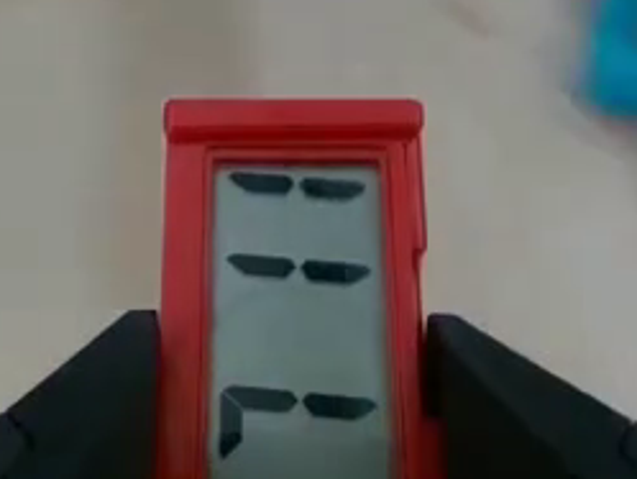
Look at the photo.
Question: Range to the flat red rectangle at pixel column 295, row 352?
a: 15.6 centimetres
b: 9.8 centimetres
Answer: b

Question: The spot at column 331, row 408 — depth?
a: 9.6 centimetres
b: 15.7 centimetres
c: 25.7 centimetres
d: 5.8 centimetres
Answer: a

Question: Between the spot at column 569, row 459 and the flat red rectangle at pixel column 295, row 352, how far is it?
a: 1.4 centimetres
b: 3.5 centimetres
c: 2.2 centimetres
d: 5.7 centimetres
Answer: b

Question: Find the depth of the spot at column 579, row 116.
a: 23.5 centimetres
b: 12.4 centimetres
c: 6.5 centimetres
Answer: a

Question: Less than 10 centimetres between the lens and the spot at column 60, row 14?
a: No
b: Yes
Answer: a

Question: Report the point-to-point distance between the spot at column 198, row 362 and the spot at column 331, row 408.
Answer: 1.6 centimetres

